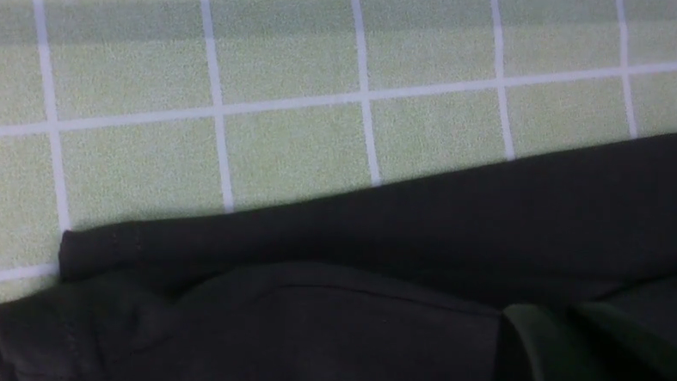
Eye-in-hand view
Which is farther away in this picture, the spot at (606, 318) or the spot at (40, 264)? The spot at (40, 264)
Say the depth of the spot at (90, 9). About 8.4 inches
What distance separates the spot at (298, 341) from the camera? About 9.0 inches
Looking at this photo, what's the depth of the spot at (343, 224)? About 9.3 inches
